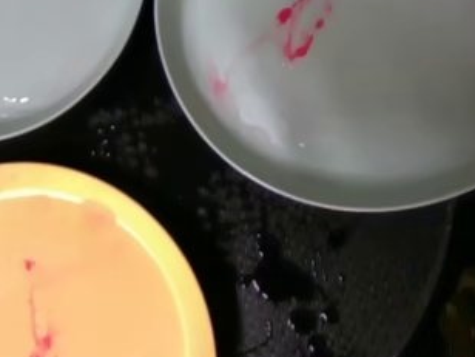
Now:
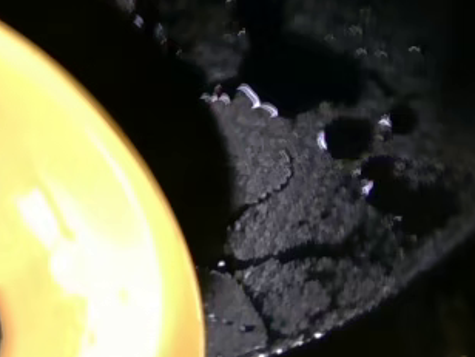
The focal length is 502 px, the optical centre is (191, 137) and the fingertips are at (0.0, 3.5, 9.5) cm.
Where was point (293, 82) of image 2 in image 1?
[279, 283]
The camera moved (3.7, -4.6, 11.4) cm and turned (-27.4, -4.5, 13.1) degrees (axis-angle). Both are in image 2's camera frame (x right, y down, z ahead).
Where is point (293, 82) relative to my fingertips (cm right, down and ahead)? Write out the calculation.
Match in image 1: (279, 283)
Lens distortion: small
Corrected for the turn = (279, 283) rotated by (27.4, 4.5, -13.1) degrees = (323, 11)
Disparity in y = 11 - 82 = -71 px
Pixels from centre = 11 - 137 = -126 px
Depth = (focal length * move down - pixels from centre * move ahead) / disparity = (502 * (-4.6) - (-126) * 11.4) / (-71) = (-2309.2 - (-1436.4)) / (-71) = -872.8 / (-71) = 12.3 cm
Right of the camera = (x - centre x) * depth / focal length = (293 - 191) * 12.3 / 502 = 2.5 cm
Down from the camera = (y - centre y) * depth / focal length = (82 - 137) * 12.3 / 502 = -1.3 cm
Offset = (right, down, depth) - fingertips = (2.5, -1.3, 12.3) - (0.0, 3.5, 9.5) = (2.5, -4.8, 2.8) cm
Would closing now pinch that exact spot? no
